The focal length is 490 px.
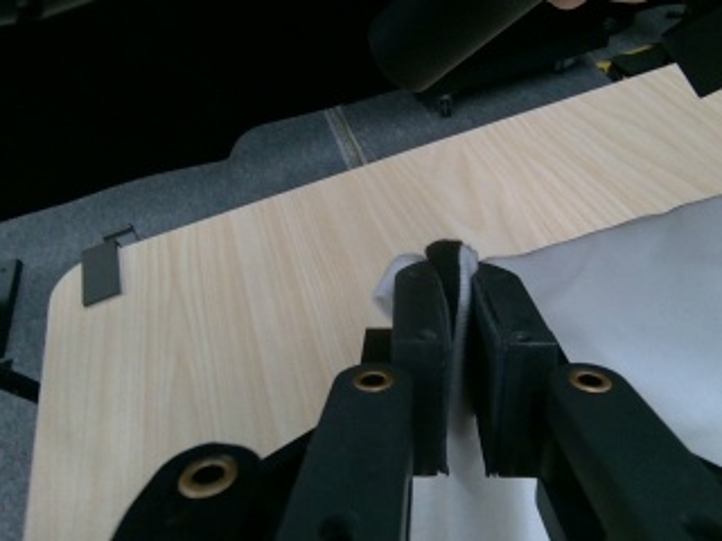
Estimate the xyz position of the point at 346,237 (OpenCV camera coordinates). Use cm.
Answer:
(-0.8, -1.9, 28.4)

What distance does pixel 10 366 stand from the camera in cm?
117.9

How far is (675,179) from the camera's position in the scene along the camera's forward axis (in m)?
0.263

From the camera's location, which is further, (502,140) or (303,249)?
(502,140)

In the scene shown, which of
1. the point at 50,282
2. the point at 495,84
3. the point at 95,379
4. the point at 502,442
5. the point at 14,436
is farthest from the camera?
the point at 495,84

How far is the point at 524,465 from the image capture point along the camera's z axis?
0.251 feet

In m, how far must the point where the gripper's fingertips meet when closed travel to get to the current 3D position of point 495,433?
0.039

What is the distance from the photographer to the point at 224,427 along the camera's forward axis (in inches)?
8.96

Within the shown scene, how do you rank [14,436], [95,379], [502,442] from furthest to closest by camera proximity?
[14,436] → [95,379] → [502,442]

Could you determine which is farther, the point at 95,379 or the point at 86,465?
the point at 95,379

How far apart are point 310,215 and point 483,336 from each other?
227mm

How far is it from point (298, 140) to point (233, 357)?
1208mm

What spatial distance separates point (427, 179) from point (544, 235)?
82mm

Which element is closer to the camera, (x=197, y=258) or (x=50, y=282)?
(x=197, y=258)

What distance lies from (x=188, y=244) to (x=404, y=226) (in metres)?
0.131

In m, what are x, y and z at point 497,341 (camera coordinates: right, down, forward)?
(0.021, 0.011, 0.075)

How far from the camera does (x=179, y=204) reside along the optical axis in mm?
1314

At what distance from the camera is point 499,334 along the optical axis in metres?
0.076

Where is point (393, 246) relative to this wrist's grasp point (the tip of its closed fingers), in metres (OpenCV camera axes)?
(0.000, -0.022, 0.161)

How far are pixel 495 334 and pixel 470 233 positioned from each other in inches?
7.76

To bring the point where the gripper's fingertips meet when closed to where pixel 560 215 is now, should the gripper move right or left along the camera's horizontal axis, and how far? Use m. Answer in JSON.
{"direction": "right", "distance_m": 0.092}

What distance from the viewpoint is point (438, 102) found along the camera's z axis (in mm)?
1402

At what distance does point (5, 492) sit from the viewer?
0.996 meters

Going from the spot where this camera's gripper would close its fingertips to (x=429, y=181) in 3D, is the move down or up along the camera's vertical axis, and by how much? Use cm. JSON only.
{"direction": "up", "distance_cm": 6.3}

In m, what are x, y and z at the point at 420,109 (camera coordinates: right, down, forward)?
(0.175, -0.465, 1.401)

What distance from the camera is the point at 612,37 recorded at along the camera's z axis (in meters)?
1.484

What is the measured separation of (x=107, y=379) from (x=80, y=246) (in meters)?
1.269
